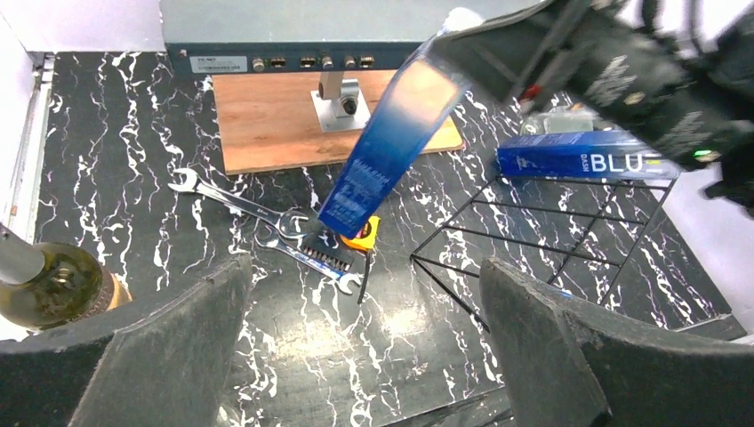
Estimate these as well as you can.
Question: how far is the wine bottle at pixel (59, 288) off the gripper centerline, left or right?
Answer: Left: 0.250 meters

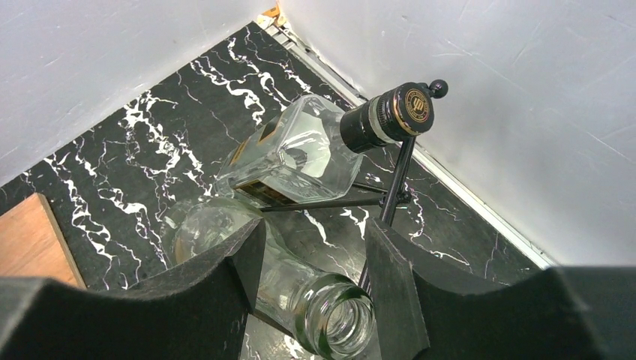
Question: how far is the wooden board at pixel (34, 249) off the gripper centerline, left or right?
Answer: Left: 0.351 meters

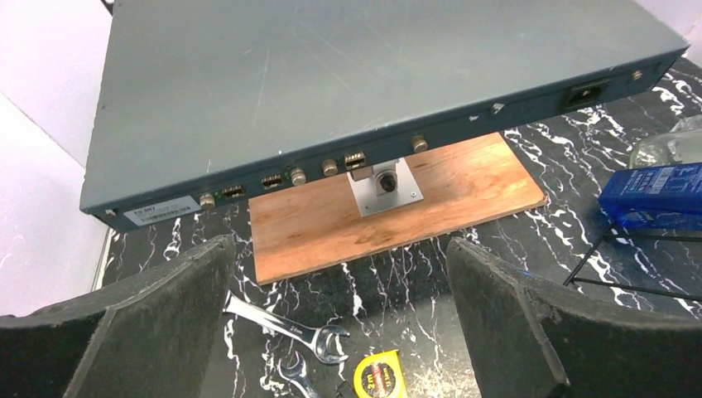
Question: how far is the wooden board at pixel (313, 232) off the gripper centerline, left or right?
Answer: Left: 0.045 meters

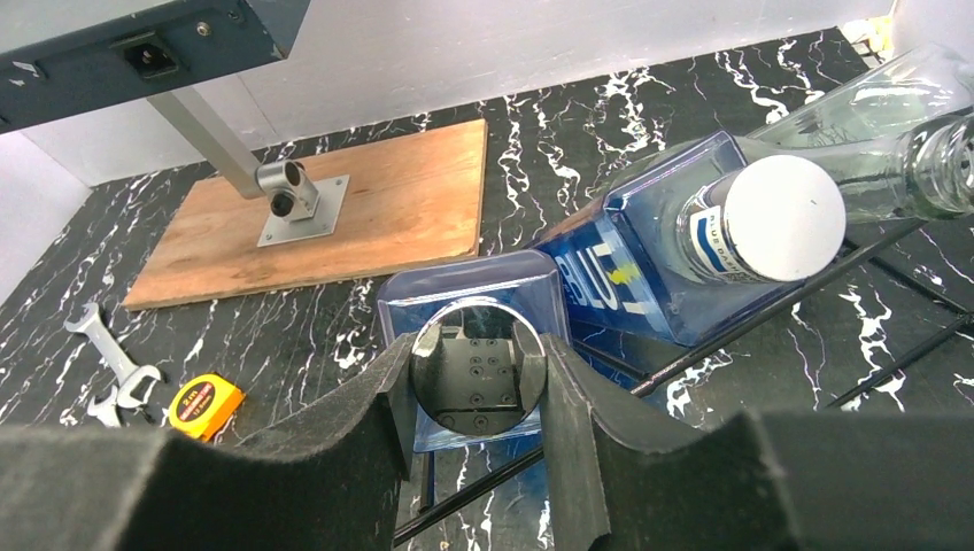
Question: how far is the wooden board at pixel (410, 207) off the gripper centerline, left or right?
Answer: Left: 0.073 meters

